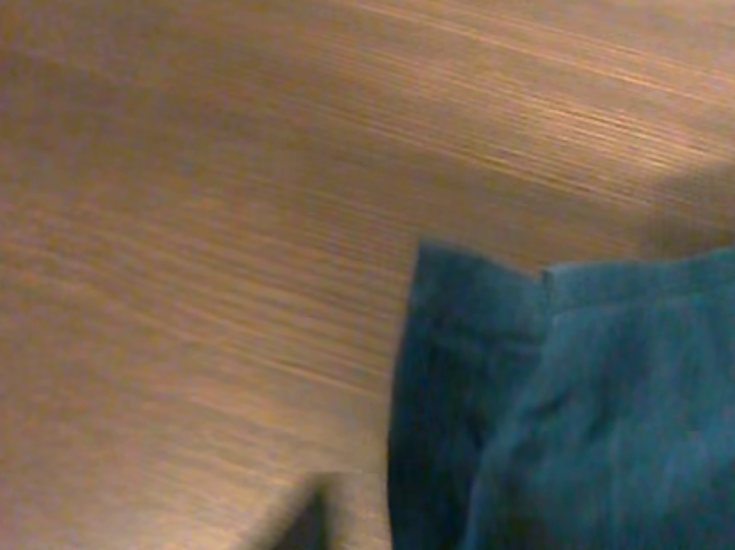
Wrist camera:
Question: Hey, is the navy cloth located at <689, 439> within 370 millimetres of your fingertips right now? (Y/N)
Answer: Y

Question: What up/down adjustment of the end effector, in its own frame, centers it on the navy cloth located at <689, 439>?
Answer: down by 72 millimetres

